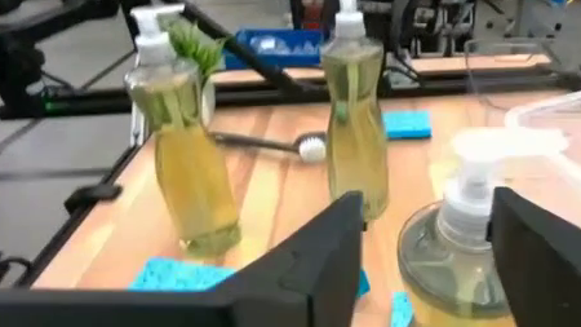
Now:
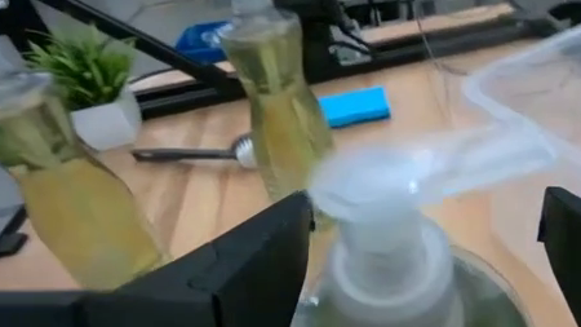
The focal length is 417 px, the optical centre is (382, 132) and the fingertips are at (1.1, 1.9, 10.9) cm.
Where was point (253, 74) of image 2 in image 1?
[338, 86]
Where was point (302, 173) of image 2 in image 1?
[361, 174]
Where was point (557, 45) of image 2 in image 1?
out of view
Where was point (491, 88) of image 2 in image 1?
[527, 125]
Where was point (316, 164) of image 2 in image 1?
[376, 167]
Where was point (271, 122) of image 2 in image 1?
[345, 126]
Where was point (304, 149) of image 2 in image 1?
[367, 153]
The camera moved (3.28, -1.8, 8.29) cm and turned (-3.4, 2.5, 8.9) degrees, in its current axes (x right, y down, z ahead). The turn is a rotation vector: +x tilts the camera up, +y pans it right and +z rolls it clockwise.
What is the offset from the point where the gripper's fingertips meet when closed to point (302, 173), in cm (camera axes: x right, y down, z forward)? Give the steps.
Match in image 1: (361, 174)
Lens distortion: small
Corrected for the turn = (361, 174) rotated by (3.4, -2.5, -8.9) degrees = (348, 153)
Disparity in x = 348 - 302 = 46 px
Pixels from centre = 348 - 382 = -34 px
Depth = (focal length * move right - pixels from centre * move ahead) / disparity = (417 * 3.28 - (-34) * 8.29) / 46 = (1367.76 - (-281.86)) / 46 = 1649.62 / 46 = 35.9 cm
Right of the camera = (x - centre x) * depth / focal length = (302 - 382) * 35.9 / 417 = -6.9 cm
Down from the camera = (y - centre y) * depth / focal length = (173 - 132) * 35.9 / 417 = 3.5 cm
Offset = (right, down, depth) - fingertips = (-6.9, 3.5, 35.9) - (1.1, 1.9, 10.9) = (-8.0, 1.6, 25.0) cm
Would closing now pinch that exact spot? no
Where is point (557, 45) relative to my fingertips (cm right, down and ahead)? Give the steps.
Match in image 1: out of view, so can't triangulate
Estimated depth ≈ 32.7 cm
Right of the camera = (x - centre x) * depth / focal length = (557 - 382) * 32.7 / 417 = 13.7 cm
Down from the camera = (y - centre y) * depth / focal length = (45 - 132) * 32.7 / 417 = -6.8 cm
Offset = (right, down, depth) - fingertips = (13.7, -6.8, 32.7) - (1.1, 1.9, 10.9) = (12.6, -8.7, 21.8) cm
Would closing now pinch that exact spot? no
